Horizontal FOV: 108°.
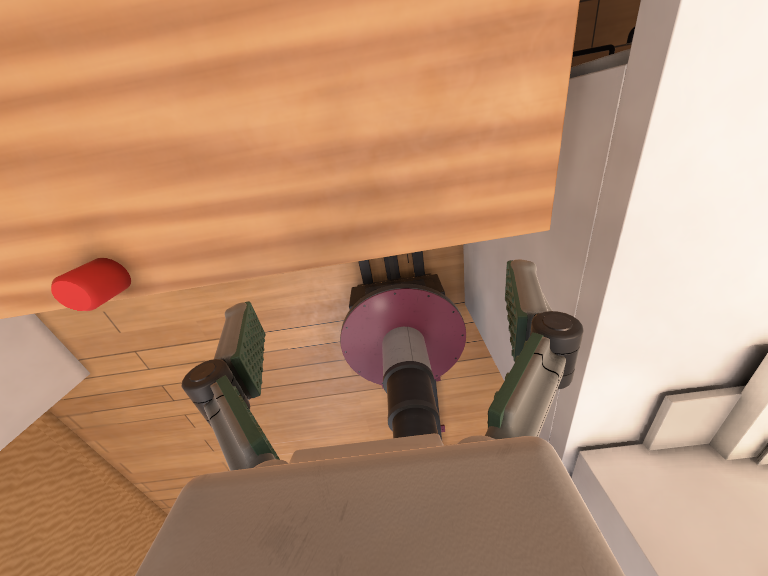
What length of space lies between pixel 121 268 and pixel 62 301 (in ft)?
0.192

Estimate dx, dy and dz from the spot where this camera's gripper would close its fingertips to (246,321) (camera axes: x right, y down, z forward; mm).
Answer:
(-65, 10, -19)

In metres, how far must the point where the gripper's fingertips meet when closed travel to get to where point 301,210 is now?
0.194

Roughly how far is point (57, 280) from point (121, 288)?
2.00 inches

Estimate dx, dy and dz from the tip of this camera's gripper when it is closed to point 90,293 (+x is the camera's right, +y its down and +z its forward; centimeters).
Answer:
(-30.3, -0.1, 13.6)

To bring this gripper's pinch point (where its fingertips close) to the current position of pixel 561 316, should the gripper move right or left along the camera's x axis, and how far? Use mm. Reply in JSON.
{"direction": "right", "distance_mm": 67}

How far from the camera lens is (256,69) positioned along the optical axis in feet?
0.807

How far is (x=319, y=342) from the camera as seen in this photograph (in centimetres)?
137.9

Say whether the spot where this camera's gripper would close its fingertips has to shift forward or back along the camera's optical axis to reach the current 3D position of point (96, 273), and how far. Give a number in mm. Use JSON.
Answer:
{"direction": "forward", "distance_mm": 147}

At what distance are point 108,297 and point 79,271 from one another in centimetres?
3.6

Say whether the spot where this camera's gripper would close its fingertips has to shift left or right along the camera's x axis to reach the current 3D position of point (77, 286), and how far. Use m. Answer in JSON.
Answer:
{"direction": "left", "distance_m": 0.310}

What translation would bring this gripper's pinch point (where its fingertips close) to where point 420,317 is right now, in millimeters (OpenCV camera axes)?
(133, 98, 845)

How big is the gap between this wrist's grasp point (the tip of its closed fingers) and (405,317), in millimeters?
853

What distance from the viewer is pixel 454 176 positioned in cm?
29.3

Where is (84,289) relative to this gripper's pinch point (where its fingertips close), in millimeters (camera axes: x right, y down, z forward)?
(-305, -5, 132)

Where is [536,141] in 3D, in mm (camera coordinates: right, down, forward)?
(151, -145, 279)

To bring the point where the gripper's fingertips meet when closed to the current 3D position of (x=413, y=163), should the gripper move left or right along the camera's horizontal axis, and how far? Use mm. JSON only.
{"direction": "right", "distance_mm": 33}

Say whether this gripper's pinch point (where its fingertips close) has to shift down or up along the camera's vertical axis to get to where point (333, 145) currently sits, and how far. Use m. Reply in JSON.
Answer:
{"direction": "up", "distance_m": 0.146}

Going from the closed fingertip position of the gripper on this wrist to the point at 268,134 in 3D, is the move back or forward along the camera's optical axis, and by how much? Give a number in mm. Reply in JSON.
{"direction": "forward", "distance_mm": 112}

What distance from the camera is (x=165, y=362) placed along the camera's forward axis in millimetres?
1416
